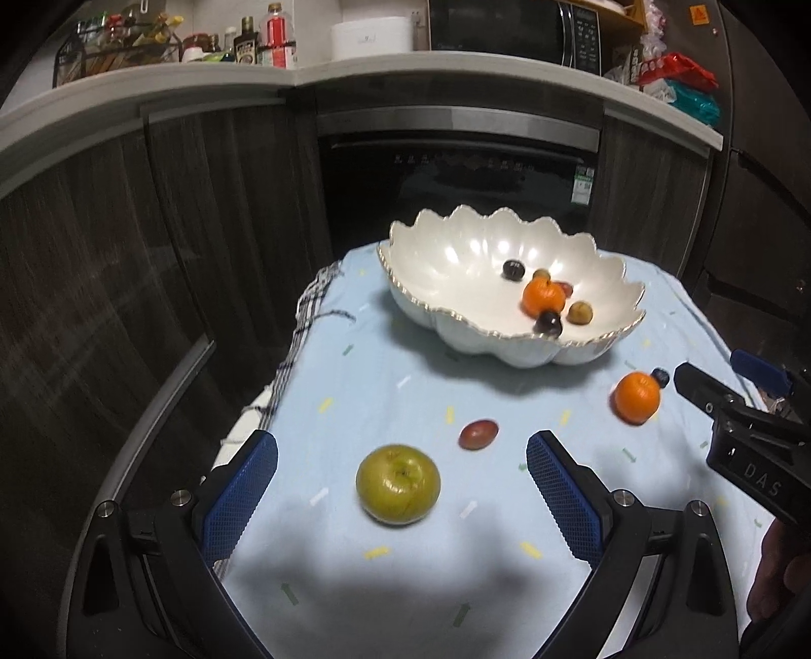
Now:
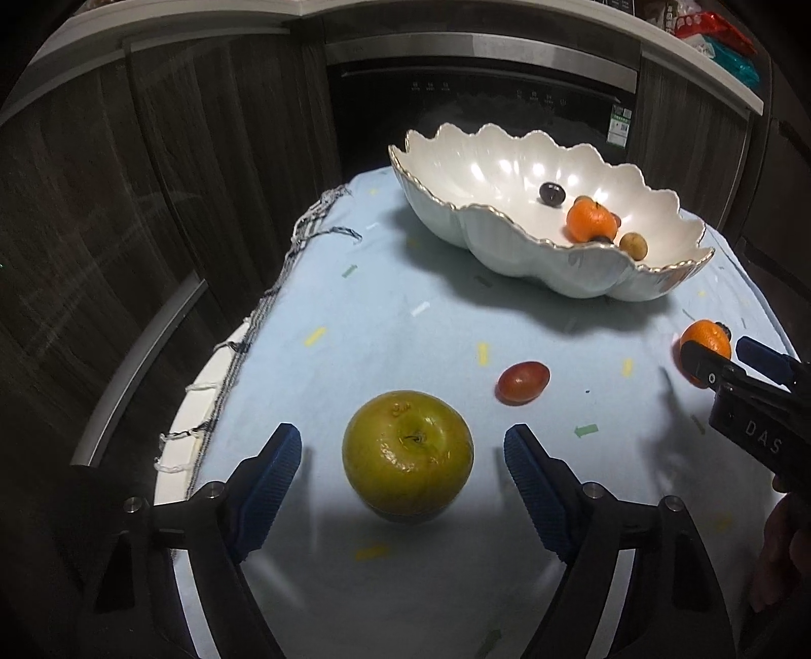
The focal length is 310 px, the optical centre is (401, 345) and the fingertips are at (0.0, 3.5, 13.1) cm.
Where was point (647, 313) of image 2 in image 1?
[588, 370]
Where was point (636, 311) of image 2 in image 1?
[578, 370]
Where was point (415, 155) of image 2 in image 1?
[398, 246]
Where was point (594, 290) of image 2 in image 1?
[535, 363]
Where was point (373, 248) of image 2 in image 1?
[365, 329]
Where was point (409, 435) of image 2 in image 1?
[399, 470]
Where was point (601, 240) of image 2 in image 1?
[548, 314]
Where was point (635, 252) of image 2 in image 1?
[581, 318]
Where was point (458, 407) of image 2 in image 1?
[430, 454]
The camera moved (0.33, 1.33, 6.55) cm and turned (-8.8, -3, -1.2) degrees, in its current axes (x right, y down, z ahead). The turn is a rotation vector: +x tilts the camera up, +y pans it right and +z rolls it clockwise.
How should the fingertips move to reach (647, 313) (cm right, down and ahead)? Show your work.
Same point in image 1: (588, 370)
Lens distortion: too large to triangulate
Estimated depth ≈ 18.0 cm
Right of the camera ≈ 18.7 cm
Down from the camera ≈ -2.4 cm
Offset = (right, down, depth) - fingertips = (18.7, -2.4, 18.0) - (0.0, 3.5, 13.1) = (18.7, -5.9, 4.9) cm
Would closing now pinch that exact spot? no
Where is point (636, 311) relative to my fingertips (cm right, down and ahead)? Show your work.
Same point in image 1: (578, 370)
Lens distortion: too large to triangulate
Estimated depth ≈ 18.2 cm
Right of the camera ≈ 17.6 cm
Down from the camera ≈ -2.5 cm
Offset = (right, down, depth) - fingertips = (17.6, -2.5, 18.2) - (0.0, 3.5, 13.1) = (17.6, -6.0, 5.1) cm
Would closing now pinch that exact spot? no
